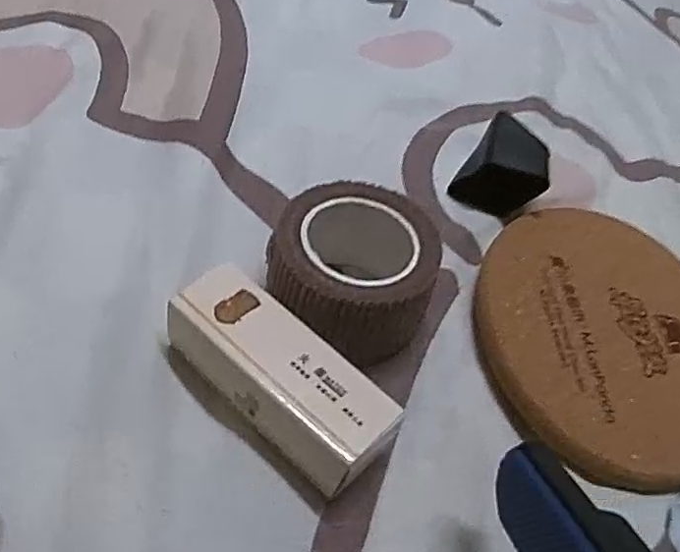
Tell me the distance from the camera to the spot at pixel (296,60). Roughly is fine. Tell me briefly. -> 24 centimetres.
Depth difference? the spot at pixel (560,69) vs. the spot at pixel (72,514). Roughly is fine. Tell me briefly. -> Close to 16 centimetres.
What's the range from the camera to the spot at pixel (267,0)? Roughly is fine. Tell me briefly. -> 27 centimetres.
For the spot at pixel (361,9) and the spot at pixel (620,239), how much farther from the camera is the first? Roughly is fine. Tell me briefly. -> About 8 centimetres.
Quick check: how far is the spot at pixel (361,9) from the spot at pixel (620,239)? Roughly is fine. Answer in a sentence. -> It's about 17 centimetres.
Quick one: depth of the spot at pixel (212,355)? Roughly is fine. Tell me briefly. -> 13 centimetres.
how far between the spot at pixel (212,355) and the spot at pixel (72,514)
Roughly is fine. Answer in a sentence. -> I'd say 5 centimetres.
